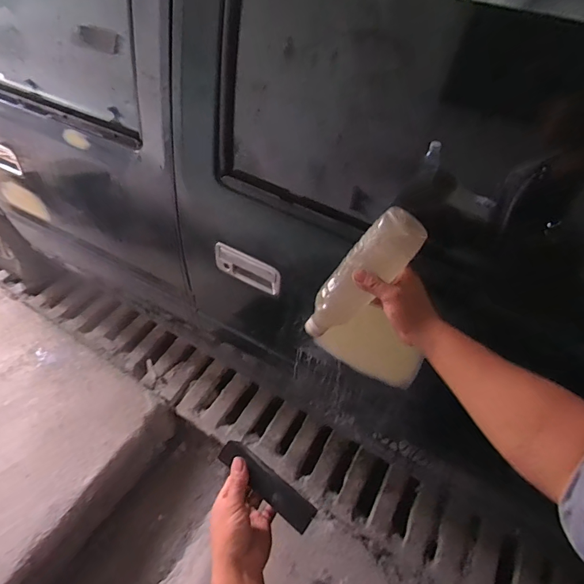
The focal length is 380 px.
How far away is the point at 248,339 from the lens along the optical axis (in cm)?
103.8

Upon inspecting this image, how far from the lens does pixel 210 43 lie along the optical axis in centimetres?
59.0

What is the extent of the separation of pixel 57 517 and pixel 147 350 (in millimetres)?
748

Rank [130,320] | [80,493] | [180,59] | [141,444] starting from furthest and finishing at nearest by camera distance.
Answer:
[130,320] > [141,444] > [80,493] > [180,59]

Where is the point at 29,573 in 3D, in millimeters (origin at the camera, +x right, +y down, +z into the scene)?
(-873, 936, 1279)

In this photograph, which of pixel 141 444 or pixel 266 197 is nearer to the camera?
pixel 266 197

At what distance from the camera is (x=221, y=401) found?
5.408 feet

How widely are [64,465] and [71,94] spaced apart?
1908 millimetres

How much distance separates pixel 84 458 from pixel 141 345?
0.583 meters

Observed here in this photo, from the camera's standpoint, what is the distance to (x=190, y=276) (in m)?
0.950

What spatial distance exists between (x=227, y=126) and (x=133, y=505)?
1.531 meters

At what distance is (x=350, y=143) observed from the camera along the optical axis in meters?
1.466

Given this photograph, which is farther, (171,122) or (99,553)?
(99,553)

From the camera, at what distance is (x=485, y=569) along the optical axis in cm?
130.5

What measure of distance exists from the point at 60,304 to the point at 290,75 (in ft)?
5.597

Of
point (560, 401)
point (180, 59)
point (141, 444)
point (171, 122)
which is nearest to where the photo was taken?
point (560, 401)

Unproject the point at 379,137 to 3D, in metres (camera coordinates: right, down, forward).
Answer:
(0.303, -0.533, 1.326)

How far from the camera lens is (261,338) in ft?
3.261

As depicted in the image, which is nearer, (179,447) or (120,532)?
(120,532)

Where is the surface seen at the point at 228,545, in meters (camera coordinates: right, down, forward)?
(-0.073, 0.292, 0.443)

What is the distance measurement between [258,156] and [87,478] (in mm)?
1614

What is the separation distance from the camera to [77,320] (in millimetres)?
2069

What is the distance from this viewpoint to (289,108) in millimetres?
1908
